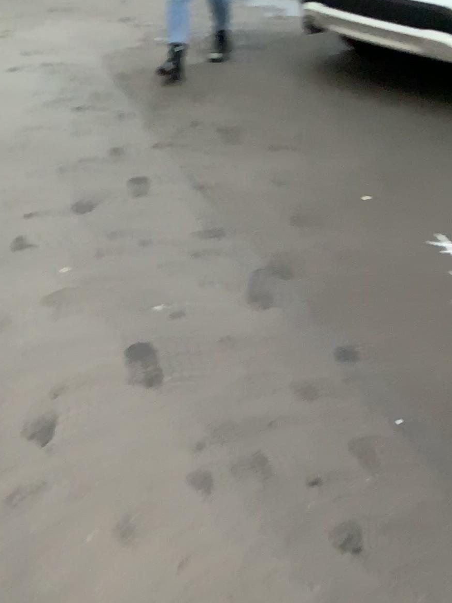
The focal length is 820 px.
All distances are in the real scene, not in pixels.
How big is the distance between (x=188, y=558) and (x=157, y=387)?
0.64m

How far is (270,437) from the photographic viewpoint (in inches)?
82.8

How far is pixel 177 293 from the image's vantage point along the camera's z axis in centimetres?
275

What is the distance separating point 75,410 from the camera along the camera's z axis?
219 cm

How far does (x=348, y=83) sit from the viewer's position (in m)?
5.07

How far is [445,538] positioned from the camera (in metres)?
1.80

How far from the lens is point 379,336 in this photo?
8.34 ft

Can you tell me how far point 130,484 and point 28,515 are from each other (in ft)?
0.81

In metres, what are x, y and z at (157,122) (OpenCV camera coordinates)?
(-0.35, -0.92, 4.26)

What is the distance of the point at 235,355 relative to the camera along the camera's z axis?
2.43m

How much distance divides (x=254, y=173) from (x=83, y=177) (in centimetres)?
76

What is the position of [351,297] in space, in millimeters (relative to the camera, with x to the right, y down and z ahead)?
(421, -12, 2755)

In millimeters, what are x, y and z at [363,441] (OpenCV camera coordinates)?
(353, 360, 2096)

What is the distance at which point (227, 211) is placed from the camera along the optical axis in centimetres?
333

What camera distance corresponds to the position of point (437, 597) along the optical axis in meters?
1.65

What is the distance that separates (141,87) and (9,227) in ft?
6.30
